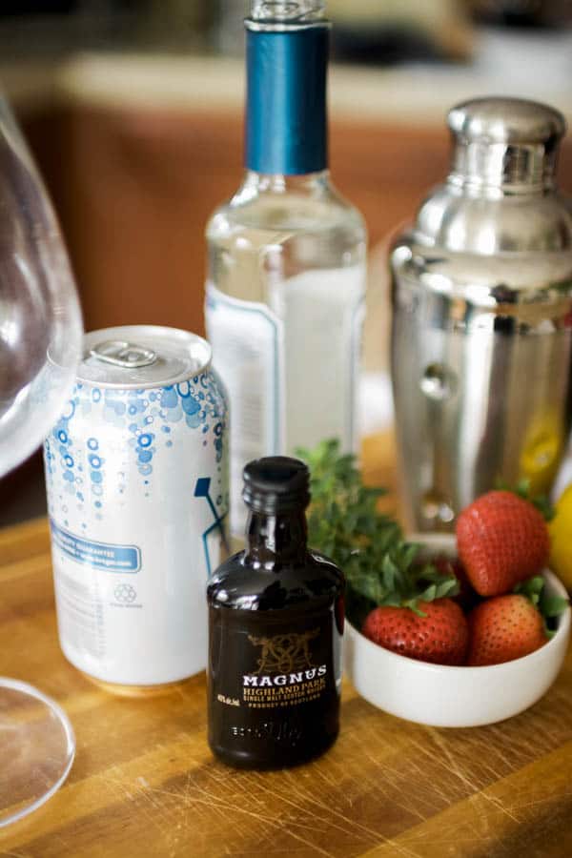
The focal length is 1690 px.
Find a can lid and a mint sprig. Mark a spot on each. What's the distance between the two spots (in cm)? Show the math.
Can lid: at (142, 357), depth ≈ 60.6 cm
Mint sprig: at (365, 538), depth ≈ 65.6 cm
Difference across the image ≈ 10.7 cm
Depth difference = 65.6 - 60.6 = 5.0 cm
Total distance = √(difference across the image² + depth difference²) = √(10.7² + 5.0²) = 11.8 cm
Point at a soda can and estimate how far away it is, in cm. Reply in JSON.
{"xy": [138, 505], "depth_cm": 59.0}
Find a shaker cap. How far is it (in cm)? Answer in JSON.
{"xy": [505, 144], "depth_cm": 68.0}
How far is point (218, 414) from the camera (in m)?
0.603
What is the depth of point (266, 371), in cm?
70.2
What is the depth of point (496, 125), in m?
0.678
